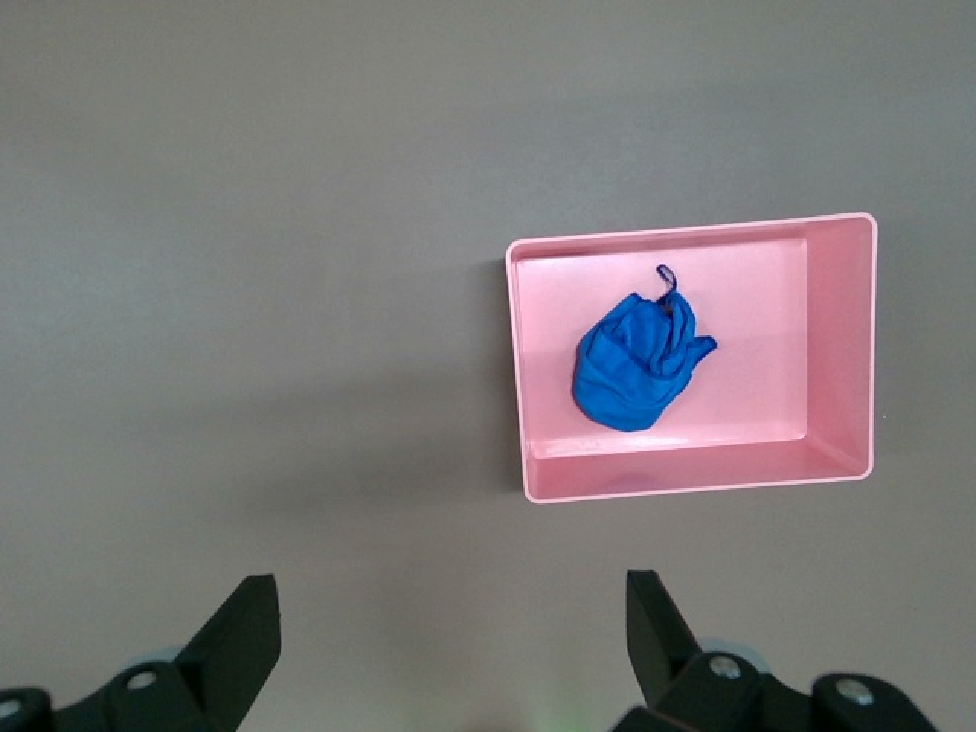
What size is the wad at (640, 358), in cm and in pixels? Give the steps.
Real size ≈ 15.3 cm
Edge pixels: (585, 414), (690, 308)
Apparent size = √((690 − 585)² + (414 − 308)²) = 149 px
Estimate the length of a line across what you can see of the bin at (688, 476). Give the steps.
Real size ≈ 33.6 cm
Edge pixels: (516, 373), (875, 345)
Apparent size = √((875 − 516)² + (373 − 345)²) = 360 px
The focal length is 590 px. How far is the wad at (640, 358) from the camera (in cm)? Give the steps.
Depth = focal length × real size ÷ apparent size = 590 × 15.3 ÷ 149 = 60.6 cm
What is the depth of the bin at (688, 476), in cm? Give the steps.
Depth = focal length × real size ÷ apparent size = 590 × 33.6 ÷ 360 = 55.1 cm
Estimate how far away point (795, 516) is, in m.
0.650
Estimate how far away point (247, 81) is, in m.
0.594
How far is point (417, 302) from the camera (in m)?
0.624
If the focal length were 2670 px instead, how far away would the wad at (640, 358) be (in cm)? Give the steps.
Depth = focal length × real size ÷ apparent size = 2670 × 15.3 ÷ 149 = 274.2 cm
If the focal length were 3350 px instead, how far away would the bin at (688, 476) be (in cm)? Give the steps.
Depth = focal length × real size ÷ apparent size = 3350 × 33.6 ÷ 360 = 312.7 cm
